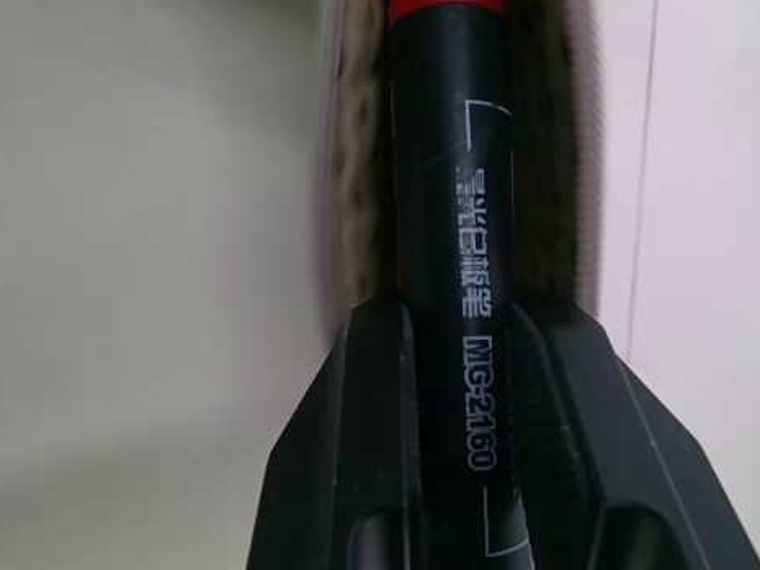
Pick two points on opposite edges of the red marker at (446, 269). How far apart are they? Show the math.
Physical size ≈ 1.5 cm
Edges: (400, 271), (509, 267)
Size in the image = √((509 − 400)² + (271 − 267)²) = 109 px
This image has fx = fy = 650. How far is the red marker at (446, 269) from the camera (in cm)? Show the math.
Distance from the camera = focal length × physical size ÷ size in the image = 650 × 1.5 ÷ 109 = 8.9 cm
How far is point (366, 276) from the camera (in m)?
0.10
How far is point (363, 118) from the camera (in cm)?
9.7
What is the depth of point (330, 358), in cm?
7.7
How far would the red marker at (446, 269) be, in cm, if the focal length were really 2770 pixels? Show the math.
Distance from the camera = focal length × physical size ÷ size in the image = 2770 × 1.5 ÷ 109 = 38.1 cm
